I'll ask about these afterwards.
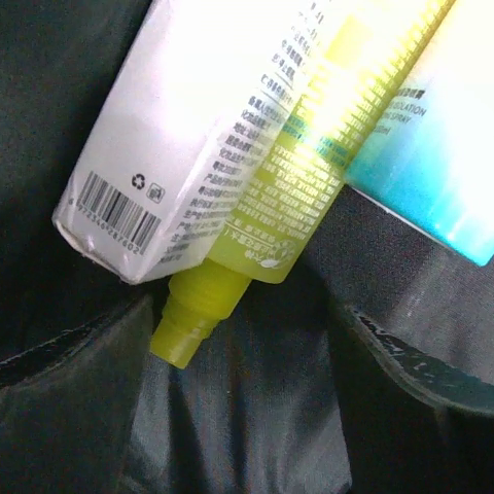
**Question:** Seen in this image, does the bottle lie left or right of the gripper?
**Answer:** right

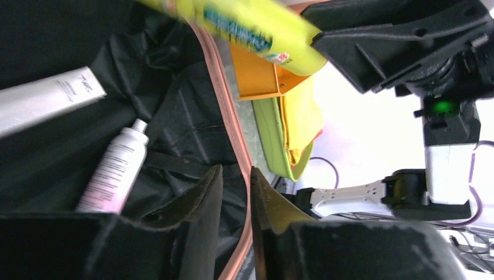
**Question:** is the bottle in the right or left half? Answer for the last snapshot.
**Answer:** left

